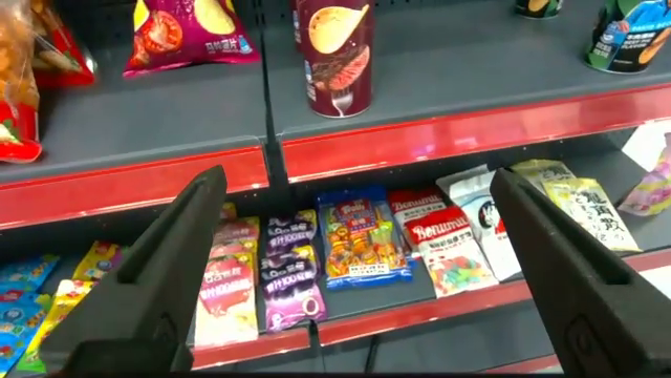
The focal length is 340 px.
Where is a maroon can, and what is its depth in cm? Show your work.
Location: (336, 63)
Edges: (304, 58), (371, 58)
Size in the image = 371 - 304 = 67 px
Physical size ≈ 6.0 cm
Depth = focal length × physical size / size in the image = 340 × 6.0 / 67 = 30.4 cm
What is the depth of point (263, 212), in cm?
77.8
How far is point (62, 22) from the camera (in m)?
0.415
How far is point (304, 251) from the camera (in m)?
0.691
